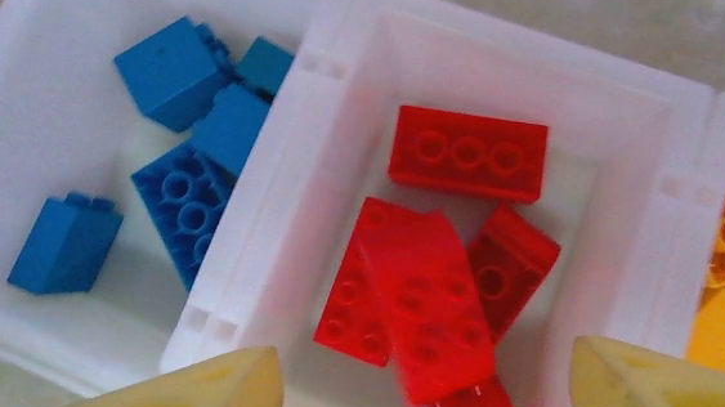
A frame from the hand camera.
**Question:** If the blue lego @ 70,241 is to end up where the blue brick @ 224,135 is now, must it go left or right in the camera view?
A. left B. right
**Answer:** B. right

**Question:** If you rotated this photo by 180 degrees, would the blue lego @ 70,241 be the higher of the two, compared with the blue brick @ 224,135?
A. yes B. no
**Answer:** A. yes

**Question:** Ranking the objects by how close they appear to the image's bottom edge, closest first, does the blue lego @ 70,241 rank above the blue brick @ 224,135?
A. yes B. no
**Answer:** A. yes

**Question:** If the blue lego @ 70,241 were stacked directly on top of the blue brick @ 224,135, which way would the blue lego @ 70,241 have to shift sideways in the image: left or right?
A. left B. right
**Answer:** B. right

